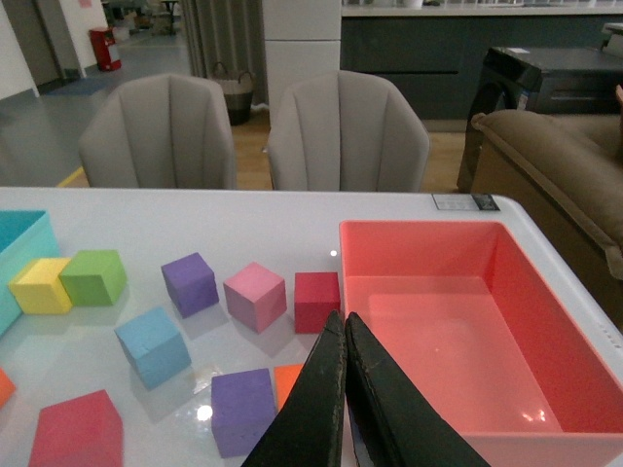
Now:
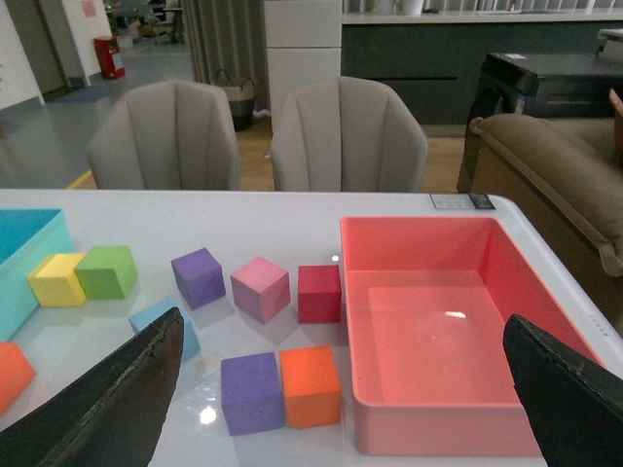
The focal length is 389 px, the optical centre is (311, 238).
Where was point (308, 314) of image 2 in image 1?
[304, 324]
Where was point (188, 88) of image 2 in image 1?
[182, 81]
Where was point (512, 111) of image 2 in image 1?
[515, 107]
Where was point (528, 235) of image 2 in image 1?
[534, 239]
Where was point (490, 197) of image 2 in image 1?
[494, 197]
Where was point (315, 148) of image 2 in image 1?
[314, 145]
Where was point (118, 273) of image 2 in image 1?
[105, 280]
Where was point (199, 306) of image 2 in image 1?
[190, 315]
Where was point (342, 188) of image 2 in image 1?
[341, 187]
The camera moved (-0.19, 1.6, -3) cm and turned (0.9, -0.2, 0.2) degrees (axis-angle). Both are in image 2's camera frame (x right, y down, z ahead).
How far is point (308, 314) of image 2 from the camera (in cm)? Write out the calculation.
Match in image 1: (304, 324)
Lens distortion: small
Corrected for the turn = (304, 324) rotated by (-0.9, 0.2, -0.2) degrees = (306, 330)
Disparity in y = 330 − 314 = 16 px
Pixels from centre = 330 − 238 = 92 px
Depth = (focal length × move down − pixels from centre × move ahead) ÷ disparity = (389 × 1.6 − 92 × (-3)) ÷ 16 = (622.4 − (-276)) ÷ 16 = 898.4 ÷ 16 = 56.1 cm
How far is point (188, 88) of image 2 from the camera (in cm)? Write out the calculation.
Match in image 1: (182, 81)
Lens distortion: small
Corrected for the turn = (182, 81) rotated by (-0.9, 0.2, -0.2) degrees = (184, 89)
Disparity in x = 184 − 188 = -4 px, too small to triangulate
Estimated depth ≈ 110.9 cm
